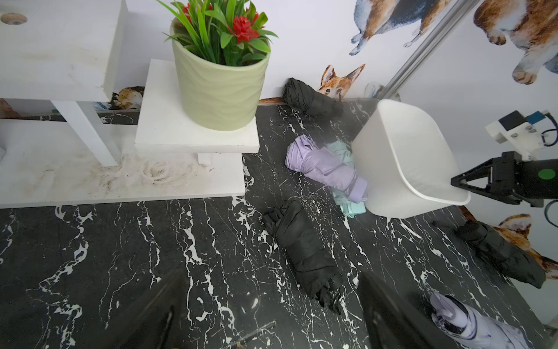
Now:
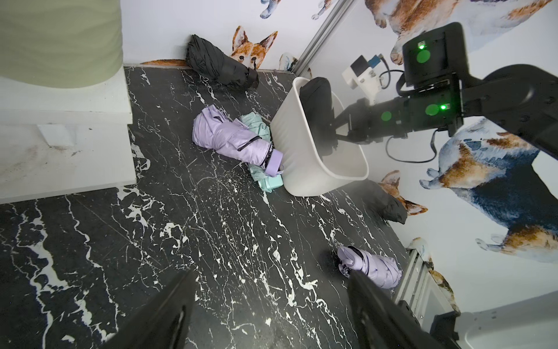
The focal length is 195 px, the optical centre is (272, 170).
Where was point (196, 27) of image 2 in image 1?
[294, 72]
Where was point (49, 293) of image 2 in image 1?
[192, 264]
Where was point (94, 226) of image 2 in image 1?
[217, 223]
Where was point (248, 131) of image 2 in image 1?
[334, 159]
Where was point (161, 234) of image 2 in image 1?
[259, 238]
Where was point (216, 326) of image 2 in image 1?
[297, 332]
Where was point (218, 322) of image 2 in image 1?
[299, 329]
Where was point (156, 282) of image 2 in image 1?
[254, 276]
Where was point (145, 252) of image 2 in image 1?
[247, 250]
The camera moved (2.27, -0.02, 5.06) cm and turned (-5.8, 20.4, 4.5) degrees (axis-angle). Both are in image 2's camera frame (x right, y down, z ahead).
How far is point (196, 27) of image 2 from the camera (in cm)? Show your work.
Match in image 1: (294, 72)
Lens distortion: small, but non-square pixels can throw off triangulation
Depth by eye: about 41.7 cm
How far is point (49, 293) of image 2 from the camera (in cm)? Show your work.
Match in image 1: (192, 264)
Lens distortion: small, but non-square pixels can throw off triangulation
Depth by eye: about 21.6 cm
